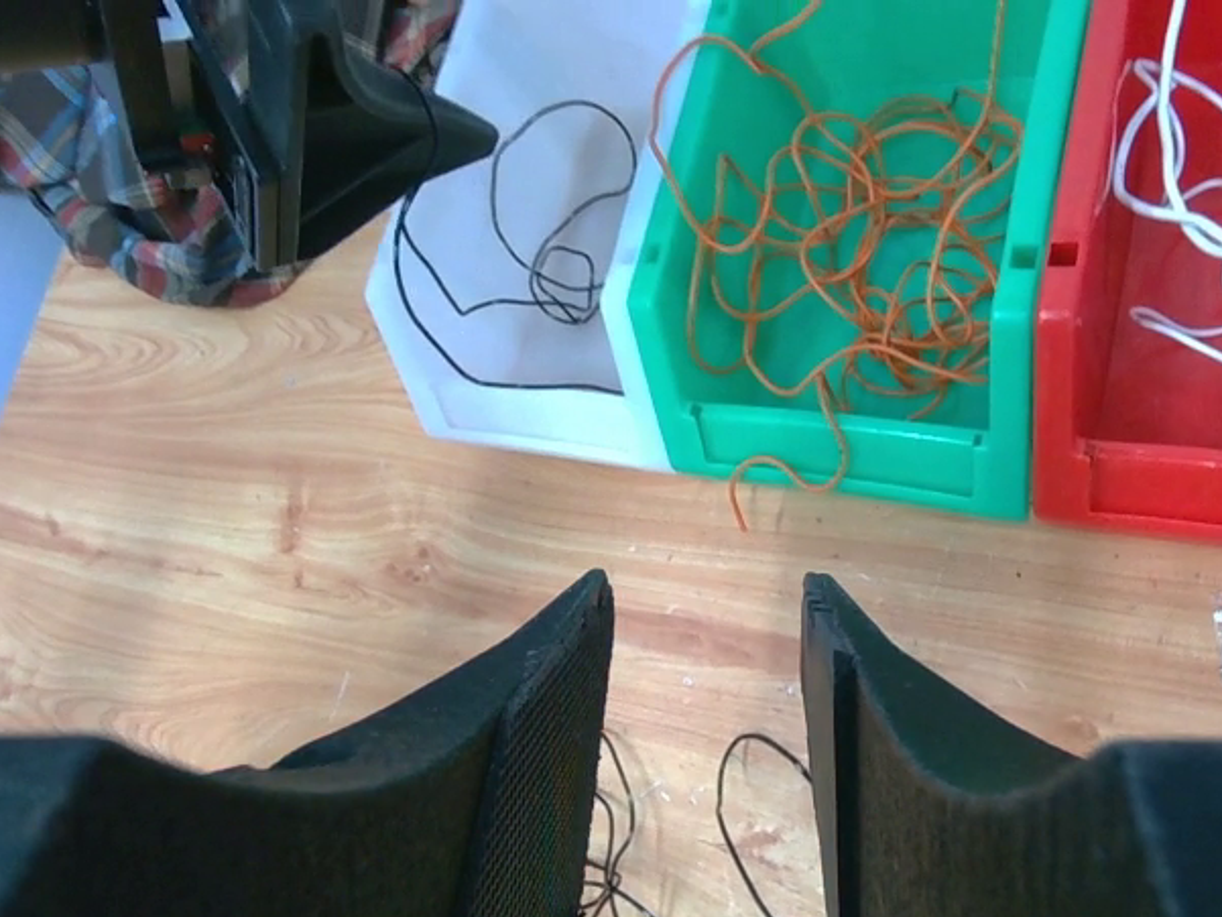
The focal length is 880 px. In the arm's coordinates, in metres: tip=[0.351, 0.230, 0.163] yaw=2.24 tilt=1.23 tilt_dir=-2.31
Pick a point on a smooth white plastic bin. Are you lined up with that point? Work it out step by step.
Smooth white plastic bin: pixel (539, 51)
Spot straight below the gripper: (925, 685)
Error right in the image ≈ -0.132 m
Error up in the image ≈ 0.260 m
Image right, in the arm's axes = (cos(yaw), sin(yaw)) = (cos(2.24), sin(2.24)) = (-0.620, 0.784)
Image up, in the arm's axes = (-sin(yaw), cos(yaw)) = (-0.784, -0.620)
Move = error right * image right + error up * image up = -0.132 * (-0.620, 0.784) + 0.260 * (-0.784, -0.620) = (-0.122, -0.265) m
Goal = tip + move = (0.351, 0.230) + (-0.122, -0.265) = (0.229, -0.035) m
Distance to move = sqrt((-0.122)^2 + (-0.265)^2) = 0.292 m
Lined up (within 0.02 m)? 0.292 >= 0.02, so no
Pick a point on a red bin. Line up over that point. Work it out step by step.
Red bin: pixel (1162, 462)
Spot straight below the gripper: (925, 685)
Error right in the image ≈ 0.076 m
Error up in the image ≈ 0.047 m
Image right, in the arm's axes = (cos(yaw), sin(yaw)) = (cos(2.24), sin(2.24)) = (-0.620, 0.784)
Image up, in the arm's axes = (-sin(yaw), cos(yaw)) = (-0.784, -0.620)
Move = error right * image right + error up * image up = 0.076 * (-0.620, 0.784) + 0.047 * (-0.784, -0.620) = (-0.084, 0.030) m
Goal = tip + move = (0.351, 0.230) + (-0.084, 0.030) = (0.267, 0.260) m
Distance to move = sqrt((-0.084)^2 + 0.030^2) = 0.089 m
Lined up before the move (within 0.02 m)? 0.089 >= 0.02, so no
